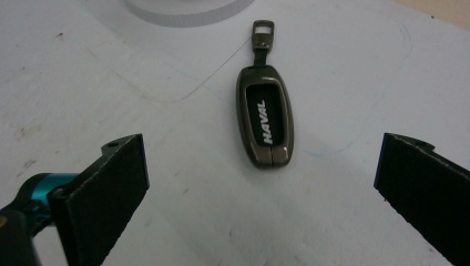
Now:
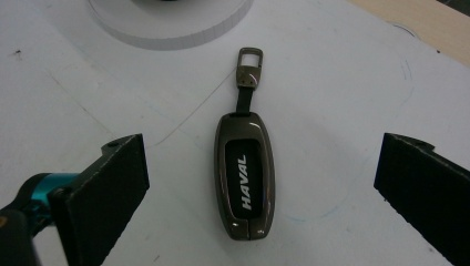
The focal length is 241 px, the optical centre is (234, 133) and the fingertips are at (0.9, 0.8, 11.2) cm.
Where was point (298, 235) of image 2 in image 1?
[318, 168]
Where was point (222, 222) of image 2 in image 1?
[246, 154]
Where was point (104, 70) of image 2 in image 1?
[135, 44]
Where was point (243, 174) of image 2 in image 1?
[263, 115]
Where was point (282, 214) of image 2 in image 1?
[301, 150]
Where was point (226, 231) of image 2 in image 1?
[251, 161]
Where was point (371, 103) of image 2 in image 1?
[375, 59]
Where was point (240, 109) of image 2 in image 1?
[257, 63]
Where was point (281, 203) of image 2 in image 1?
[299, 141]
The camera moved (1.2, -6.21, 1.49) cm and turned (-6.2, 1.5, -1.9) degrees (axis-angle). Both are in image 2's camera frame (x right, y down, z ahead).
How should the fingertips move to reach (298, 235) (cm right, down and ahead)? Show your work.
In image 1: (318, 168)
Lens distortion: small
With the camera's turn undone = (318, 168) rotated by (6.2, -1.5, 1.9) degrees = (309, 144)
Disparity in y = 144 − 235 = -91 px
Pixels from centre = 144 − 133 = 11 px
Depth = (focal length × move down − pixels from centre × move ahead) ÷ disparity = (241 × (-6.21) − 11 × 1.49) ÷ (-91) = (-1496.61 − 16.39) ÷ (-91) = -1513 ÷ (-91) = 16.6 cm
Right of the camera = (x − centre x) × depth ÷ focal length = (298 − 234) × 16.6 ÷ 241 = 4.4 cm
Down from the camera = (y − centre y) × depth ÷ focal length = (235 − 133) × 16.6 ÷ 241 = 7.0 cm
Offset = (right, down, depth) − fingertips = (4.4, 7.0, 16.6) − (0.9, 0.8, 11.2) = (3.5, 6.2, 5.4) cm
Between the fingers? no
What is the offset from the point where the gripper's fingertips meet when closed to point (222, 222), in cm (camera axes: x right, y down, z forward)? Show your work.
In image 1: (246, 154)
Lens distortion: small
With the camera's turn undone = (246, 154) rotated by (6.2, -1.5, 1.9) degrees = (239, 128)
Disparity in y = 128 − 222 = -94 px
Pixels from centre = 128 − 133 = -5 px
Depth = (focal length × move down − pixels from centre × move ahead) ÷ disparity = (241 × (-6.21) − (-5) × 1.49) ÷ (-94) = (-1496.61 − (-7.45)) ÷ (-94) = -1489.16 ÷ (-94) = 15.8 cm
Right of the camera = (x − centre x) × depth ÷ focal length = (222 − 234) × 15.8 ÷ 241 = -0.8 cm
Down from the camera = (y − centre y) × depth ÷ focal length = (222 − 133) × 15.8 ÷ 241 = 5.8 cm
Offset = (right, down, depth) − fingertips = (-0.8, 5.8, 15.8) − (0.9, 0.8, 11.2) = (-1.7, 5.0, 4.6) cm
Between the fingers? no
